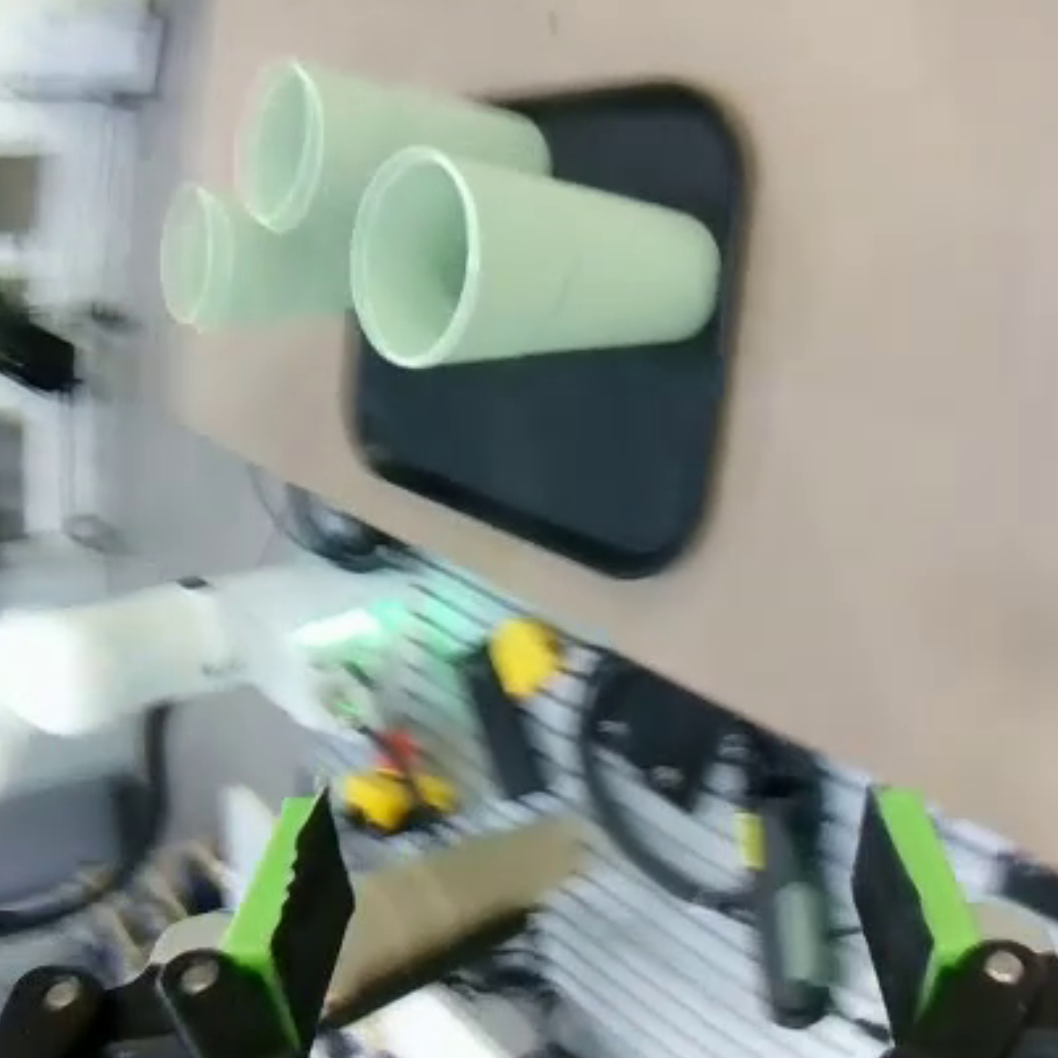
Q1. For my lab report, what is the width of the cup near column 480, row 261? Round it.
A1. About 0.07 meters.

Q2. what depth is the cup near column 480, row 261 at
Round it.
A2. About 0.33 meters.

